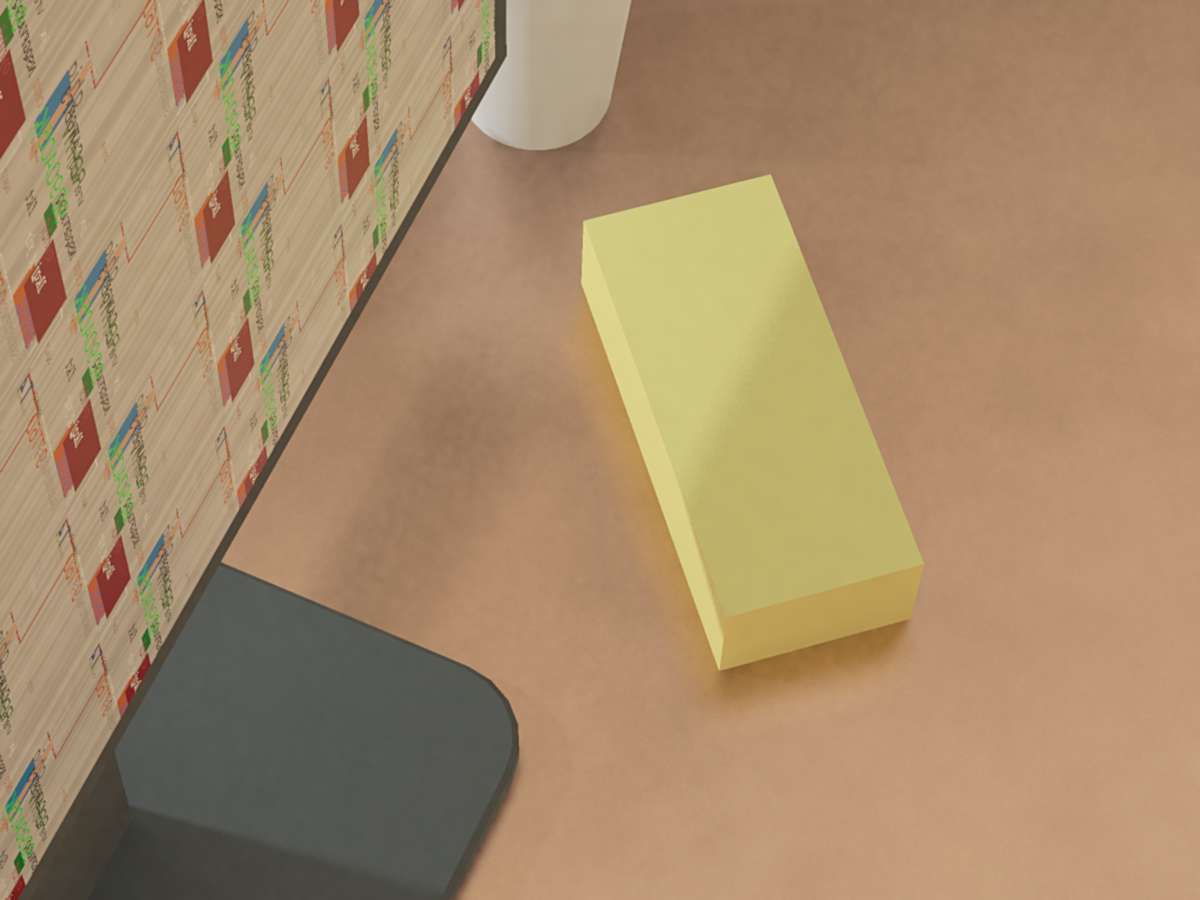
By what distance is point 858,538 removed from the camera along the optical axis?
948 mm

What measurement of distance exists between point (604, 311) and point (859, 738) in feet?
0.496

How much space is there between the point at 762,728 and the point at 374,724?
0.112m

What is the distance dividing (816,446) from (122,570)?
0.242m

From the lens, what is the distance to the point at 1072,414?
1.011m

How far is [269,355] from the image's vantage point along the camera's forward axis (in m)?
0.848

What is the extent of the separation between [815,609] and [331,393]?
0.167 meters

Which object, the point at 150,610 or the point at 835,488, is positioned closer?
the point at 150,610

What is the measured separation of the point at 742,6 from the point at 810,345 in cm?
15.3

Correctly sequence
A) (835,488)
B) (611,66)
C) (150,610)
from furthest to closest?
(611,66)
(835,488)
(150,610)

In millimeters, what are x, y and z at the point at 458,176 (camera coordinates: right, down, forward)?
(-45, -86, 1046)

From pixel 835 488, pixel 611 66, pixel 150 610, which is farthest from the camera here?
pixel 611 66

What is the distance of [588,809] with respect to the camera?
946 mm

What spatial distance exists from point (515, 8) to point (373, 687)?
202 millimetres

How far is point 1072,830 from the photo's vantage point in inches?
37.25

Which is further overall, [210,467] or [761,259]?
[761,259]

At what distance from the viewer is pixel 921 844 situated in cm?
94.3

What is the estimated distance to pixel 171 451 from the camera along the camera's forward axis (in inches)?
31.54

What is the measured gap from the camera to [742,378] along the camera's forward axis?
97.2 centimetres

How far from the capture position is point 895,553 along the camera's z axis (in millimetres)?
946

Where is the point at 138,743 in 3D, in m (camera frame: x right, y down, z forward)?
(-0.131, 0.083, 0.942)

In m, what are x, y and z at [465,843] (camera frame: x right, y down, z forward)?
(-0.038, 0.110, 0.929)

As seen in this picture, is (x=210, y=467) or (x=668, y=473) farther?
(x=668, y=473)
